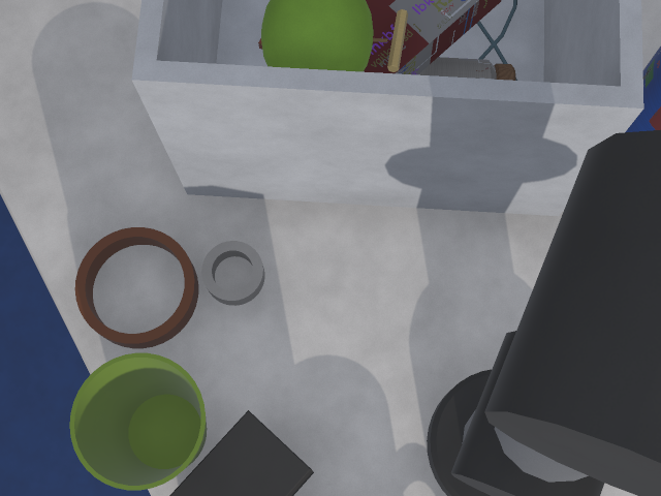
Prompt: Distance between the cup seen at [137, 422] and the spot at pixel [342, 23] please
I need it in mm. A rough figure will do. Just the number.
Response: 335

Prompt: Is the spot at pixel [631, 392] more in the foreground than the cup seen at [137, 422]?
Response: yep

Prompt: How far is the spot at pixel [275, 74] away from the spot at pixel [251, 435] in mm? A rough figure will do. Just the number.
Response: 239

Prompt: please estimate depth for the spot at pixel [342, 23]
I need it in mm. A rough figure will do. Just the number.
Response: 618

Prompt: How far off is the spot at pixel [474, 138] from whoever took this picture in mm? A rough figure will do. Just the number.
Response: 623

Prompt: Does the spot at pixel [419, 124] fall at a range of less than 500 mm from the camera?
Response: nope

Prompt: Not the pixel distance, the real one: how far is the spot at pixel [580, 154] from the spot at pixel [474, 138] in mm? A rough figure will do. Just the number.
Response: 75

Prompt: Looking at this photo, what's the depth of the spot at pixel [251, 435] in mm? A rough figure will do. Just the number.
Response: 640

